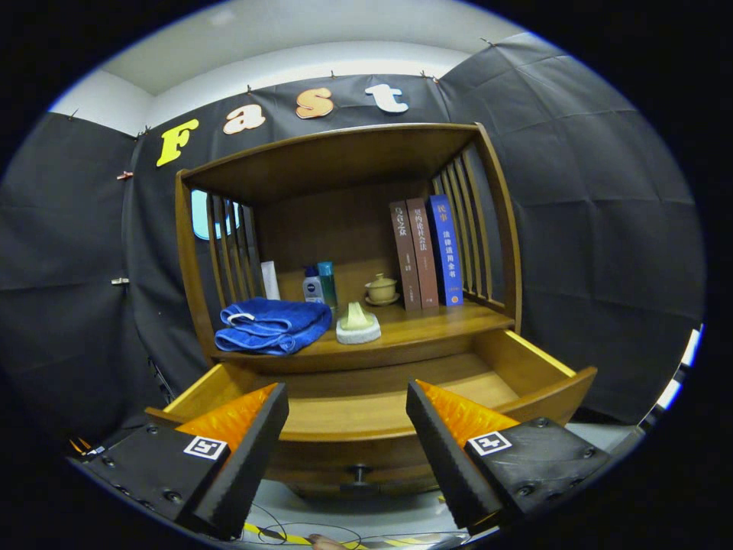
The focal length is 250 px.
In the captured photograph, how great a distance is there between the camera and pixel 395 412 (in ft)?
1.075

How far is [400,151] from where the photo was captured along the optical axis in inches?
16.40

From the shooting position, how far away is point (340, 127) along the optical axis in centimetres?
95.4

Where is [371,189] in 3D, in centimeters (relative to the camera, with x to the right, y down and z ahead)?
(1.7, -27.4, 66.6)

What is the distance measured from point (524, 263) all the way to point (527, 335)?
33.3 centimetres

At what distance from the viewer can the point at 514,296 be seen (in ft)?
1.146

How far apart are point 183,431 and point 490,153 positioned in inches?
19.29

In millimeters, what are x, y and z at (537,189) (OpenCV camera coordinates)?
(642, -368, 719)

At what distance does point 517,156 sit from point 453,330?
2.897 feet

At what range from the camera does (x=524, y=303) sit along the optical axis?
85.4cm

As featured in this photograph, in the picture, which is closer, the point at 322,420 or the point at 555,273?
the point at 322,420

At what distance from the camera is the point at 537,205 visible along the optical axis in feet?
2.430

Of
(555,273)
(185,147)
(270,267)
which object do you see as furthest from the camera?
(185,147)

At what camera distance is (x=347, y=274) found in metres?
0.698

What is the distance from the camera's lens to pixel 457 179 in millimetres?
500

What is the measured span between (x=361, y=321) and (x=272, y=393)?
0.898ft

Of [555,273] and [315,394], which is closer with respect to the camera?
[315,394]

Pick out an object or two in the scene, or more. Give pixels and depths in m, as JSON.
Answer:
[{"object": "cup", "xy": [380, 289], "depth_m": 0.597}, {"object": "cabinet", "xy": [341, 164], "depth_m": 0.456}, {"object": "towel", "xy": [271, 325], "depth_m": 0.393}, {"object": "bottle", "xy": [327, 283], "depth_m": 0.619}]
